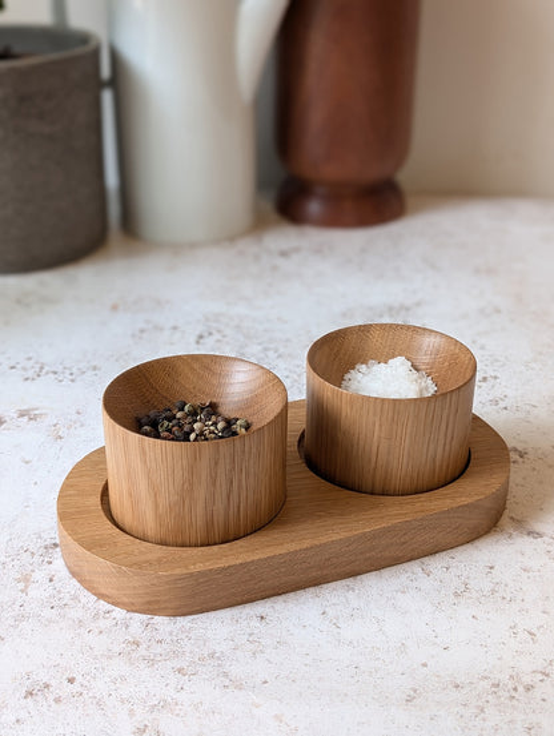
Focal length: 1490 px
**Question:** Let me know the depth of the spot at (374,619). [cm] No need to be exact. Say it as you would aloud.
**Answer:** Fifty-three centimetres

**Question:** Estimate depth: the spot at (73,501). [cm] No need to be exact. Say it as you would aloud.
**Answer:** Fifty-six centimetres

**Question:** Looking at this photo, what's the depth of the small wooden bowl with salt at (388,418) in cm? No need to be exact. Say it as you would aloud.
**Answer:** Fifty-five centimetres

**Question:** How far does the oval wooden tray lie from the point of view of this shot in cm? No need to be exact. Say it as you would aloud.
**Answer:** Fifty-four centimetres

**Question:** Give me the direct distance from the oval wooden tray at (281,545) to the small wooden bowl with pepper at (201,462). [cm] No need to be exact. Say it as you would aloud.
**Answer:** Five centimetres

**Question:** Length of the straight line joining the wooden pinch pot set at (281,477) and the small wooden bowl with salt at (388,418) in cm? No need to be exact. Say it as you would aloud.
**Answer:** Four centimetres

